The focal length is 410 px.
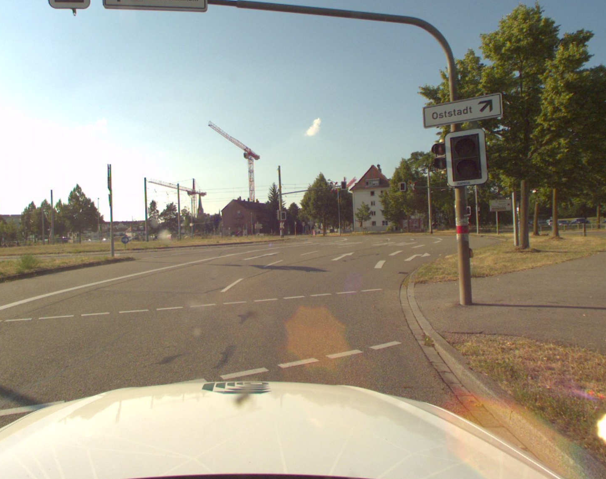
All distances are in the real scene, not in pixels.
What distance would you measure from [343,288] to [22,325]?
23.4 ft

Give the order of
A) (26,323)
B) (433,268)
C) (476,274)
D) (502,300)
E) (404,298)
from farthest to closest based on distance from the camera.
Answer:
(433,268), (476,274), (404,298), (502,300), (26,323)

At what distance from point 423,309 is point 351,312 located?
4.34 ft

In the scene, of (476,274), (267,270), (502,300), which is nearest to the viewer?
(502,300)

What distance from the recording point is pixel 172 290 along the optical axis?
9.95 meters

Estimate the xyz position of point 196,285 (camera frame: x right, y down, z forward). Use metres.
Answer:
(-3.03, 1.26, 10.96)

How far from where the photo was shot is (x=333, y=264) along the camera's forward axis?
1681 centimetres

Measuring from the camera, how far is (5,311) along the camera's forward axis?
7045 millimetres

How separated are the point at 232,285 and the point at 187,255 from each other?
1303 centimetres

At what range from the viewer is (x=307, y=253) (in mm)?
23265

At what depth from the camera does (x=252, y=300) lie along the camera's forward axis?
8625mm

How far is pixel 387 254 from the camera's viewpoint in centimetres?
2093

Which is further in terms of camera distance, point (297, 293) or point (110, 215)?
point (110, 215)

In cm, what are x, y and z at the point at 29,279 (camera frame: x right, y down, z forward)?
(-927, 137, 1235)

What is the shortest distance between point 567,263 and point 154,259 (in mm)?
16847

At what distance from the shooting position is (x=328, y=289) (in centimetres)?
1036

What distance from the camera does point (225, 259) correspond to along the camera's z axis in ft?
66.1

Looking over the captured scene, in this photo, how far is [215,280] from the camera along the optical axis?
1224cm

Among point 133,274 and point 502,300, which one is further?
point 133,274

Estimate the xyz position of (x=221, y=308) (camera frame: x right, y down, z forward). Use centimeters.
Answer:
(-163, 132, 773)

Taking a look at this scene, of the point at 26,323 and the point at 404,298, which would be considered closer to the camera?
the point at 26,323

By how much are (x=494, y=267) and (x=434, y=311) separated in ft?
21.8

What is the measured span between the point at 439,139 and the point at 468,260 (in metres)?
5.21
